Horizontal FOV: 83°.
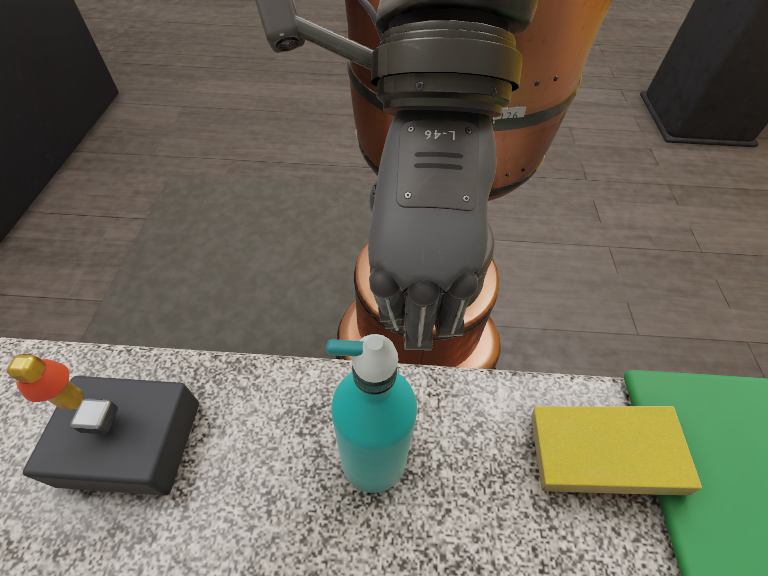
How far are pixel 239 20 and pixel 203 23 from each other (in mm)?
253

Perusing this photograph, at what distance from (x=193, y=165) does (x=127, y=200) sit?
354 mm

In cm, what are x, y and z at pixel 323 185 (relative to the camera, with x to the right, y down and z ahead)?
(-29.0, -49.2, 209.2)

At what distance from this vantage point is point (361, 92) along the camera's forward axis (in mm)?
656

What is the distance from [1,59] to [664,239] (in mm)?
2923

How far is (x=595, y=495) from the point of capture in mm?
446

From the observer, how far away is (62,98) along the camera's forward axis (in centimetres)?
212.2

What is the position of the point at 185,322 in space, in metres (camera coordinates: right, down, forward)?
(-0.737, 0.128, 1.619)

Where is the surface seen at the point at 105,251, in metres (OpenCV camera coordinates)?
(-1.175, -0.154, 1.839)

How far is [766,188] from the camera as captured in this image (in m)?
2.18

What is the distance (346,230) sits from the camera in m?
1.92

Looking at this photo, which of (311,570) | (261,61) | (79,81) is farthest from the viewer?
(261,61)

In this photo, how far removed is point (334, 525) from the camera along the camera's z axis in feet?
1.39

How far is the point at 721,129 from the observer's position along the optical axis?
2.31 metres

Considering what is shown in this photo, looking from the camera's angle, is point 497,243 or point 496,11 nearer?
point 496,11

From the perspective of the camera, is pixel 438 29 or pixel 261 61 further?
pixel 261 61

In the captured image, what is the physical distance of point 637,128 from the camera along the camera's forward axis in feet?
8.10

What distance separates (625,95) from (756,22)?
78.8cm

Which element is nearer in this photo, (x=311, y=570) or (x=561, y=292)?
(x=311, y=570)

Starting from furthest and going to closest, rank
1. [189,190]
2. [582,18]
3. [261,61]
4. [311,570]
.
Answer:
1. [261,61]
2. [189,190]
3. [582,18]
4. [311,570]

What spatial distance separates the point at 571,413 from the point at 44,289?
6.515ft

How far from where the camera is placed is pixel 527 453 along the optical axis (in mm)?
470

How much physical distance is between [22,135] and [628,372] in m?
2.46
